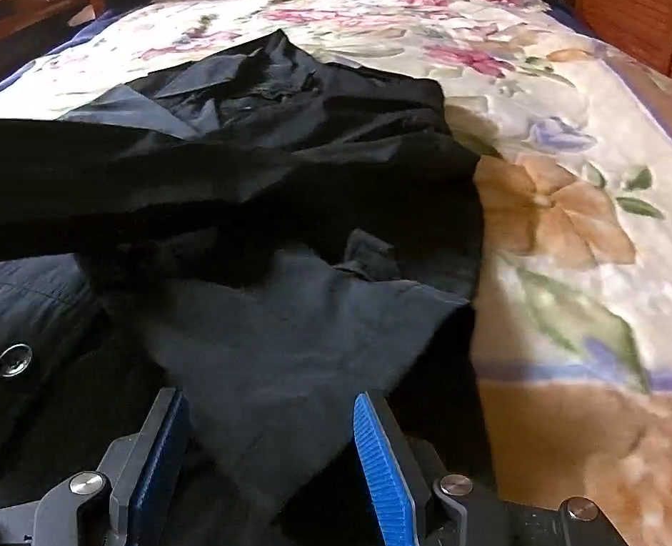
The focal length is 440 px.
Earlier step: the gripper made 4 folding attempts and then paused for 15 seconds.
Input: Can you tell how much farther the camera is from the surface at x=465, y=204 than from the surface at x=525, y=314? Answer in m. No need to be exact.
Output: 0.08 m more distance.
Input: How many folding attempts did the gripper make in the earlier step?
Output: The gripper made 4 folding attempts.
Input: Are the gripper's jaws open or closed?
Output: Open
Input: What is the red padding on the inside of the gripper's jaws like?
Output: The padding on the jaws is blue rather than red, and it has a ridged surface.
Input: Say the depth of the surface at x=90, y=435. Answer in m. No need to be exact.
Output: It's about 0.15 m away.
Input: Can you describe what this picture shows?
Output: A gripper with two jaws is held over a dark garment lying on a bed with a flower-patterned cover.
